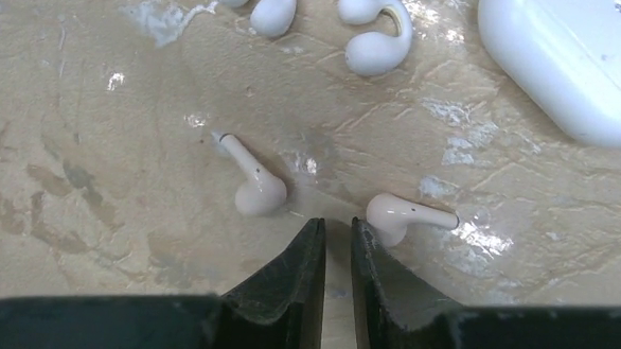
With respect to the fingers, the closed white case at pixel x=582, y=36 is located on the right.
Ignoring sideways offset, the closed white case is ahead of the fingertips along the approach axis by 0.7 in.
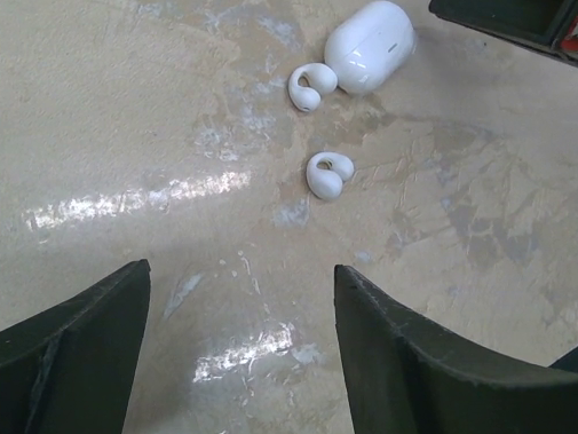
With respect to the fingers, the charging case at pixel x=369, y=46 is located on the right.
Ignoring sideways offset, the charging case at pixel x=369, y=46 is ahead of the fingertips along the approach axis by 5.6 in.
